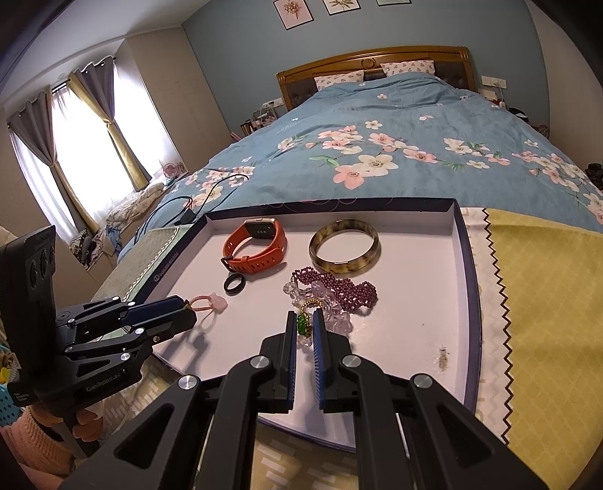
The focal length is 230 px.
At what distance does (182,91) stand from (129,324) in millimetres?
2815

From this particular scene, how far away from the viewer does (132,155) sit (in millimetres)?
1752

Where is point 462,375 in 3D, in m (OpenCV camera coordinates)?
(0.089, 0.064, 0.094)

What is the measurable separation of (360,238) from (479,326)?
0.438ft

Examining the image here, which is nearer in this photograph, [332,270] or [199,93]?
[332,270]

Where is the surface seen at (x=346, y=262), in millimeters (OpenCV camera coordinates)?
(34, 1, 178)

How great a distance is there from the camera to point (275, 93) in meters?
1.966

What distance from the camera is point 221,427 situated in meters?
0.046

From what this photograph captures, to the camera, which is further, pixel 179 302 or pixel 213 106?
pixel 213 106

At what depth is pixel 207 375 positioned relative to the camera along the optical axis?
0.152m

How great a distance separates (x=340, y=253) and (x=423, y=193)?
246 millimetres

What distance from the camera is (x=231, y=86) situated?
202.1 centimetres

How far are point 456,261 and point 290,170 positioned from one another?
1.411 ft

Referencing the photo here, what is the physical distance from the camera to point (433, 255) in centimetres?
16.7

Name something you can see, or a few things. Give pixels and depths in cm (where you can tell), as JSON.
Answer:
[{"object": "pink hair tie", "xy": [211, 303]}, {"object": "green gem", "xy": [305, 324], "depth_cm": 12.7}, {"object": "yellow cloth", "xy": [542, 302]}, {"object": "bead bracelet", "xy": [339, 292]}]

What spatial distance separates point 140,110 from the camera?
1.654m

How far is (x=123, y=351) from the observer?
0.109m

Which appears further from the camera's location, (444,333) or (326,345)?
(444,333)
